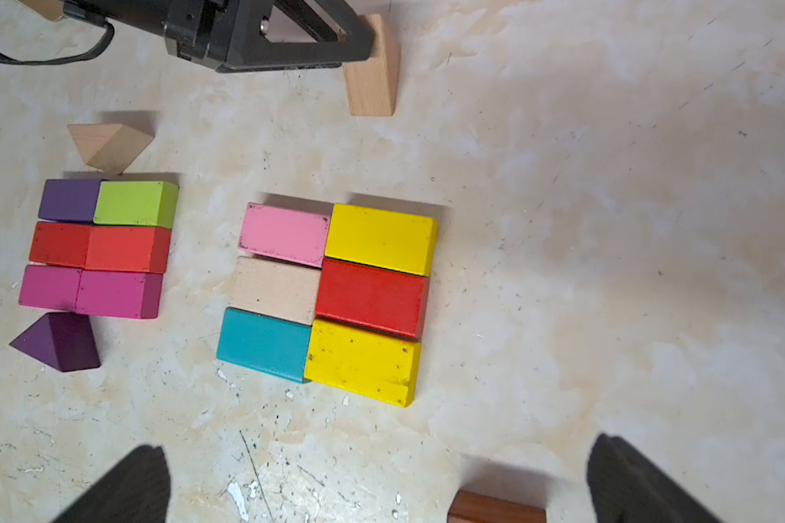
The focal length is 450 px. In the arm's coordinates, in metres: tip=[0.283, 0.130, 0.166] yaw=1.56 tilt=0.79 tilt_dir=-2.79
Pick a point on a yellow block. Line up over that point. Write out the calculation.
Yellow block: pixel (363, 362)
Where the gripper would land: (478, 392)
Gap right in the image ≈ -0.058 m
Gap up in the image ≈ 0.012 m
Image right, in the arm's axes = (cos(yaw), sin(yaw)) = (cos(1.56), sin(1.56)) = (0.011, 1.000)
Image up, in the arm's axes = (-sin(yaw), cos(yaw)) = (-1.000, 0.011)
Move = gap right * image right + gap up * image up = -0.058 * (0.011, 1.000) + 0.012 * (-1.000, 0.011) = (-0.013, -0.058) m
Target = tip + move = (0.283, 0.130) + (-0.013, -0.058) = (0.270, 0.072) m
Length of the move = sqrt((-0.013)^2 + (-0.058)^2) = 0.059 m
Lined up to begin with (within 0.02 m)? 0.059 >= 0.02, so no
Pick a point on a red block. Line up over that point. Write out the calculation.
Red block: pixel (372, 298)
Where the gripper would land: (478, 392)
Gap right in the image ≈ -0.053 m
Gap up in the image ≈ 0.044 m
Image right, in the arm's axes = (cos(yaw), sin(yaw)) = (cos(1.56), sin(1.56)) = (0.011, 1.000)
Image up, in the arm's axes = (-sin(yaw), cos(yaw)) = (-1.000, 0.011)
Move = gap right * image right + gap up * image up = -0.053 * (0.011, 1.000) + 0.044 * (-1.000, 0.011) = (-0.045, -0.053) m
Target = tip + move = (0.283, 0.130) + (-0.045, -0.053) = (0.238, 0.077) m
Length of the move = sqrt((-0.045)^2 + (-0.053)^2) = 0.070 m
Lined up to begin with (within 0.02 m)? 0.070 >= 0.02, so no
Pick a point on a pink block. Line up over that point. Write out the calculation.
Pink block: pixel (282, 233)
Where the gripper would land: (478, 392)
Gap right in the image ≈ -0.112 m
Gap up in the image ≈ 0.082 m
Image right, in the arm's axes = (cos(yaw), sin(yaw)) = (cos(1.56), sin(1.56)) = (0.011, 1.000)
Image up, in the arm's axes = (-sin(yaw), cos(yaw)) = (-1.000, 0.011)
Move = gap right * image right + gap up * image up = -0.112 * (0.011, 1.000) + 0.082 * (-1.000, 0.011) = (-0.083, -0.111) m
Target = tip + move = (0.283, 0.130) + (-0.083, -0.111) = (0.200, 0.019) m
Length of the move = sqrt((-0.083)^2 + (-0.111)^2) = 0.139 m
Lined up to begin with (within 0.02 m)? 0.139 >= 0.02, so no
